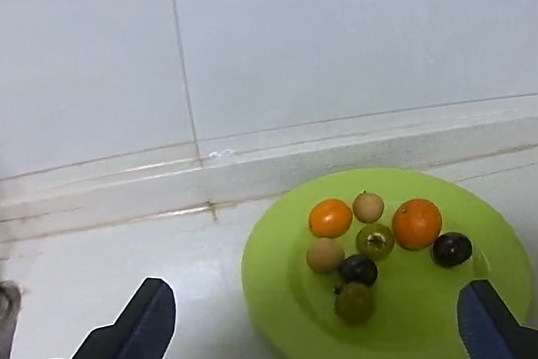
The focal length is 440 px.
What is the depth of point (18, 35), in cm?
26.8
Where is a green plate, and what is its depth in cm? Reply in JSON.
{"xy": [410, 349], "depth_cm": 26.8}
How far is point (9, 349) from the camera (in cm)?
26.1
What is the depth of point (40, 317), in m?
0.286
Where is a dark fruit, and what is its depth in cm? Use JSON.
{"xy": [453, 250], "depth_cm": 31.4}
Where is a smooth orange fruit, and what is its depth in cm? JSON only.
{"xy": [417, 224], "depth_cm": 32.6}
